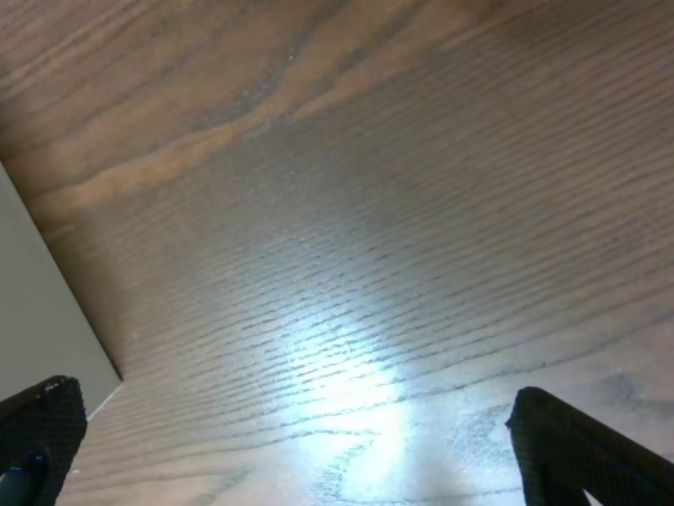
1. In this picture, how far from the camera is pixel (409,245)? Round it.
0.24 m
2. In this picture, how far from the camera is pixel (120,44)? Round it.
0.22 m
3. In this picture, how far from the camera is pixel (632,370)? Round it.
0.24 m
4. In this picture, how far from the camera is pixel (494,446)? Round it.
0.26 m
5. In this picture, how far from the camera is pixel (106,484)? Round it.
0.30 m
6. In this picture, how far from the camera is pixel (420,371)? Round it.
0.25 m
